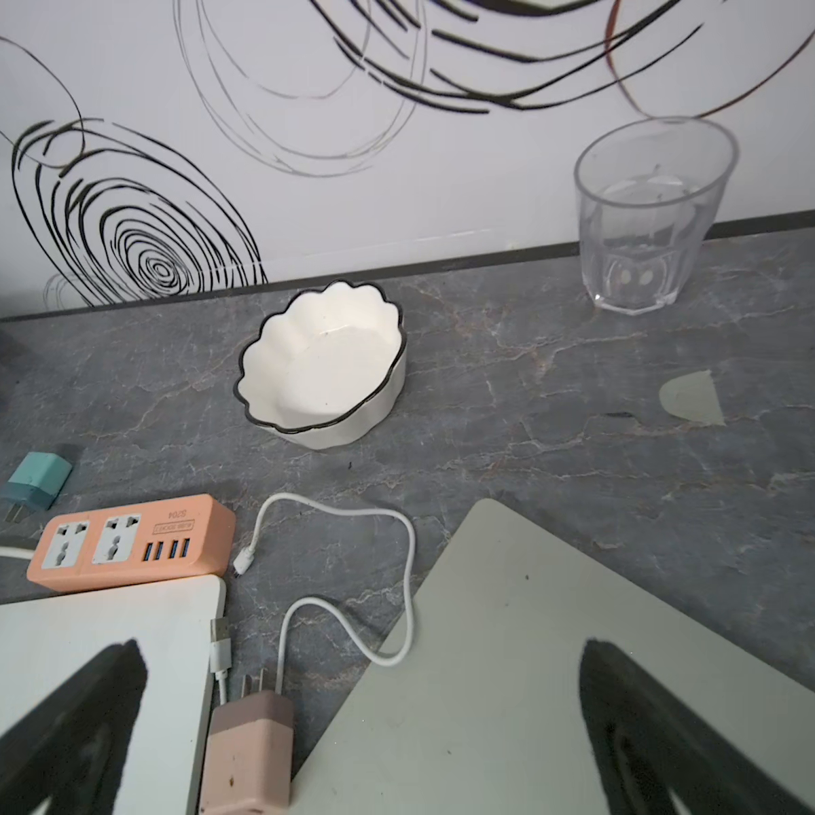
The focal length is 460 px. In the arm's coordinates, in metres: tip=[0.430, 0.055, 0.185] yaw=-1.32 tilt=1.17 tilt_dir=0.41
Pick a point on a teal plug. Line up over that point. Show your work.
Teal plug: pixel (37, 479)
Going straight down, the gripper lands at: (480, 741)
Offset right in the picture: about -0.364 m
Offset up in the picture: about 0.187 m
Picture right, in the arm's axes = (cos(yaw), sin(yaw)) = (cos(-1.32), sin(-1.32)) = (0.248, -0.969)
Picture up, in the arm's axes = (-sin(yaw), cos(yaw)) = (0.969, 0.248)
Move = offset right * picture right + offset up * picture up = -0.364 * (0.248, -0.969) + 0.187 * (0.969, 0.248) = (0.091, 0.399) m
Target = tip + move = (0.430, 0.055) + (0.091, 0.399) = (0.521, 0.454) m
Distance to move = sqrt(0.091^2 + 0.399^2) = 0.409 m
Lined up already (within 0.02 m)? 0.409 >= 0.02, so no
